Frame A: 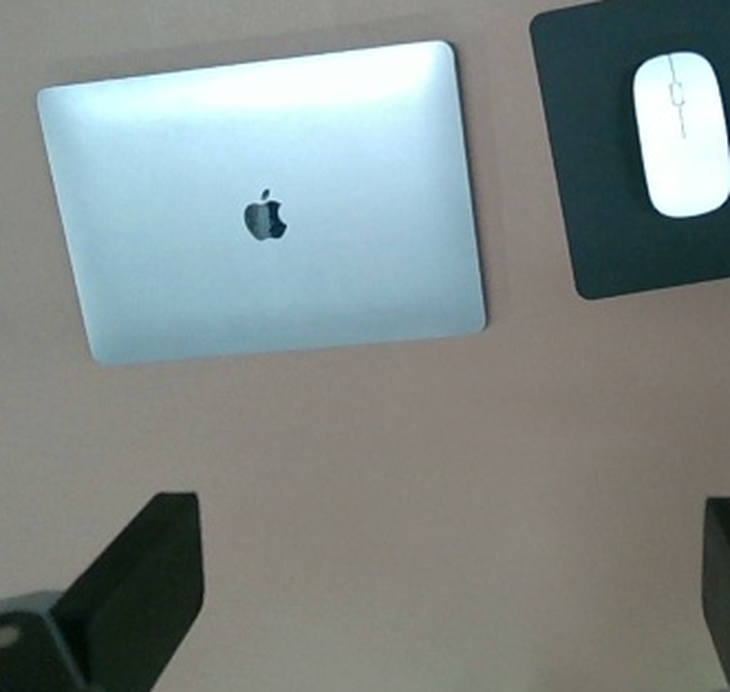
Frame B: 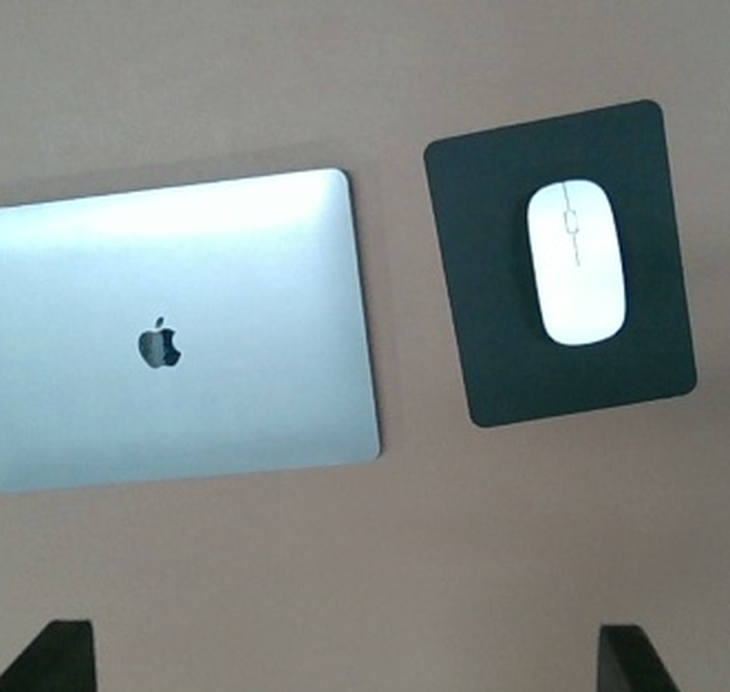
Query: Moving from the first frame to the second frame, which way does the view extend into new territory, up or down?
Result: Up
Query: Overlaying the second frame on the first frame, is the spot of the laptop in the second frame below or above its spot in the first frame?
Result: Below
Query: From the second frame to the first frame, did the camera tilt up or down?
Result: Down
